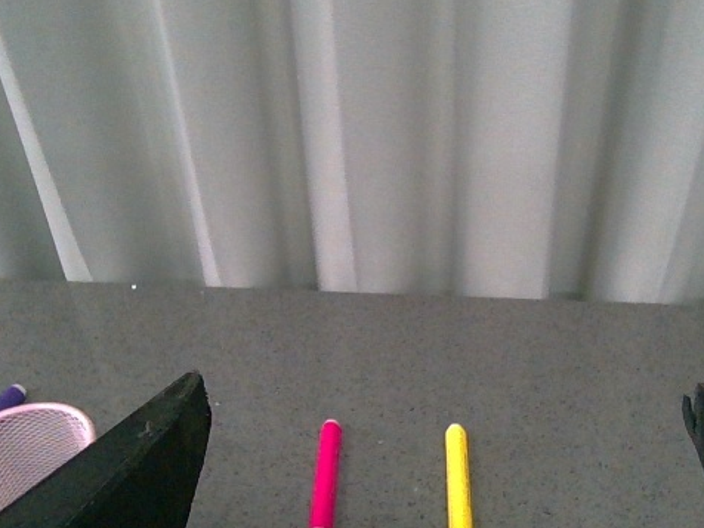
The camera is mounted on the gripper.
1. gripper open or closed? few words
Open, fingers wide apart
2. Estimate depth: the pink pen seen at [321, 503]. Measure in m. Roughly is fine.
~0.41 m
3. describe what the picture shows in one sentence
A pink and a yellow marker-like stick lie on a speckled dark grey surface in front of a pale curtain, with a pink mesh container and a purple stick at the left and black gripper fingers at both sides.
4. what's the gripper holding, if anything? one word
Nothing
